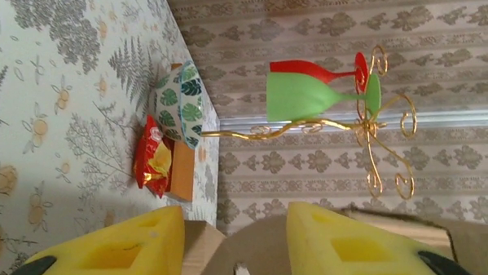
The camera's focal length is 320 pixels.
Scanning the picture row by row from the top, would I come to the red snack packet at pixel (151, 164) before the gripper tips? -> Yes.
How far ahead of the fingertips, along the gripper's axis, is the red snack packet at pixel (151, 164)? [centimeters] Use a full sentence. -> The gripper's remaining advance to be level with the red snack packet at pixel (151, 164) is 24.2 centimeters.
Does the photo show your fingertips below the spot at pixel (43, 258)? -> No.
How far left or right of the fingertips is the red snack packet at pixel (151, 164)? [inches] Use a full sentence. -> To line the gripper up with the red snack packet at pixel (151, 164), it needs to move 3.8 inches left.
